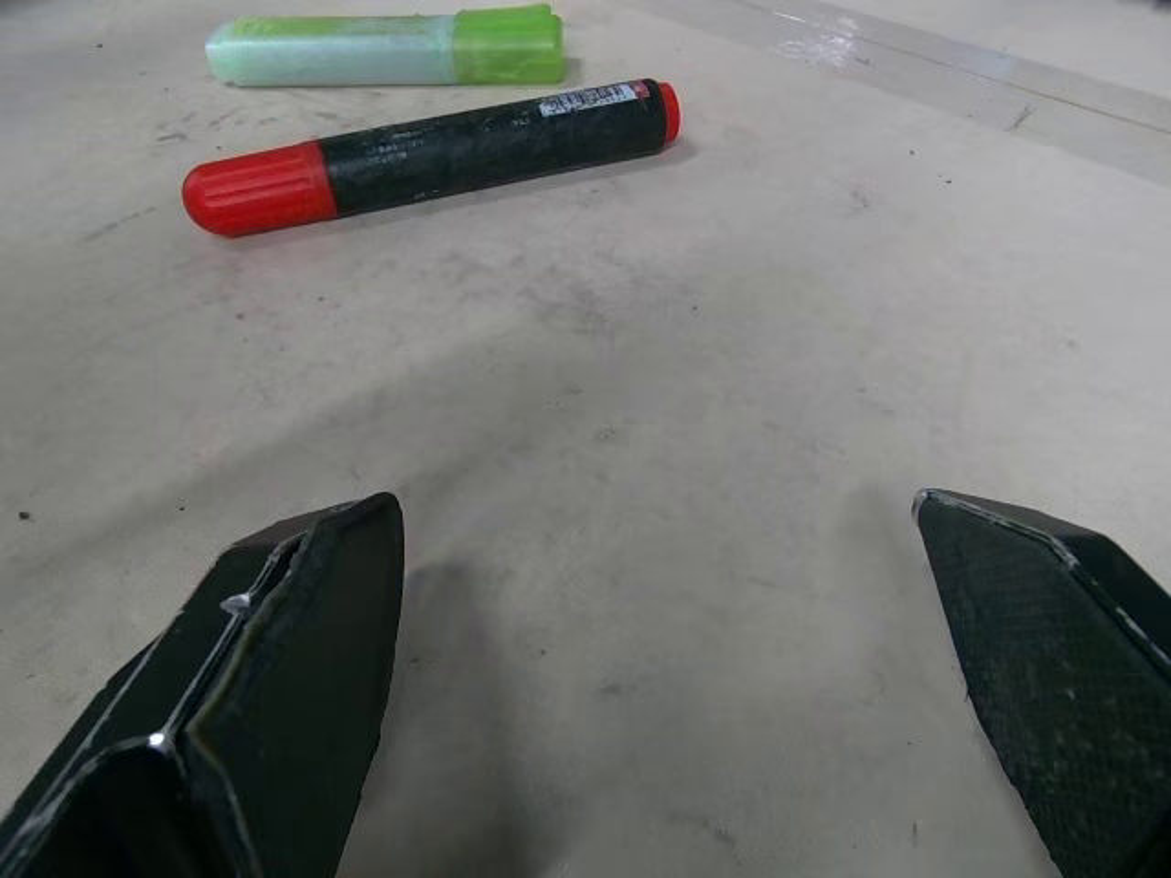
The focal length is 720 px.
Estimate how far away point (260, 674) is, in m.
0.06
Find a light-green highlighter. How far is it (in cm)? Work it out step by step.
Location: (472, 46)
Opposite edges: (205, 47), (562, 43)
Apparent span = sqrt((562 - 205)^2 + (47 - 43)^2) = 357 px
Actual span: about 10.5 cm
Distance = focal length * actual span / apparent span = 720 * 10.5 / 357 = 21.2 cm
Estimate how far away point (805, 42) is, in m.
0.24
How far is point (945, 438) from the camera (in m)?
0.12
